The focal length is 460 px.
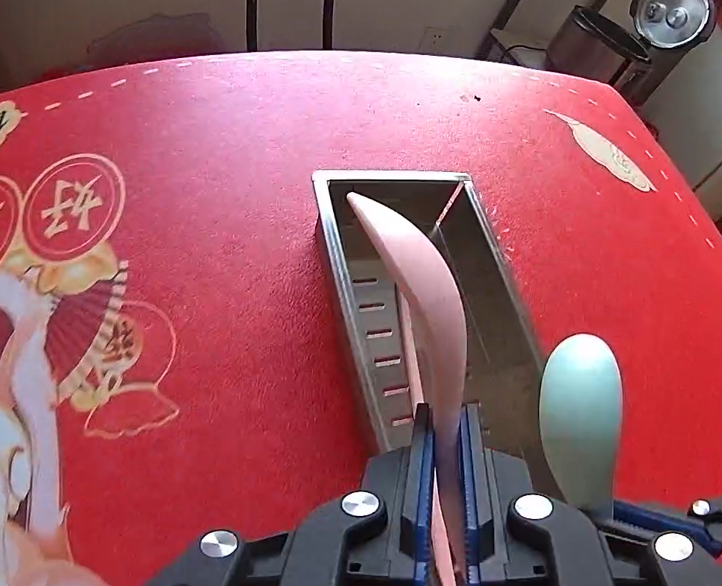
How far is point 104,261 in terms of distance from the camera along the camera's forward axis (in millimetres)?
228

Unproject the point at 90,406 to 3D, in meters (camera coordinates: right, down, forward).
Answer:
(-0.134, 0.053, 0.190)

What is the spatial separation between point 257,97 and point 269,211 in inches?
4.40

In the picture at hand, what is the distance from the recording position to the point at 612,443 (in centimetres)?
14.1

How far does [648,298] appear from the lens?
0.318 meters

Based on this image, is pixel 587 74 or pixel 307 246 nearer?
pixel 307 246

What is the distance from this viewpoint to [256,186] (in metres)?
0.277

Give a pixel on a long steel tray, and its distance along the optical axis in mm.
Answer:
(389, 176), 250 mm

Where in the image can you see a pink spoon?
(426,281)

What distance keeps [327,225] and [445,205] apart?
90 mm

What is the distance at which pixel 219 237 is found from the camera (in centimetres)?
25.3

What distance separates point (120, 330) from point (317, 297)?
10.8 cm

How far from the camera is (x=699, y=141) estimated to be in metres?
1.302

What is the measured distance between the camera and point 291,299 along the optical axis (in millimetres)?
245

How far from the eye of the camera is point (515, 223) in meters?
0.317

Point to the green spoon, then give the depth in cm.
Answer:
(579, 400), 14.6 cm

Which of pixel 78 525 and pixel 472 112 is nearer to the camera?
pixel 78 525

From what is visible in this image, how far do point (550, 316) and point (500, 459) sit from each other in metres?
0.212

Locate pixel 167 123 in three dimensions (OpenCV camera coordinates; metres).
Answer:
(-0.139, -0.116, 0.286)

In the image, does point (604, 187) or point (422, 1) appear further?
point (422, 1)
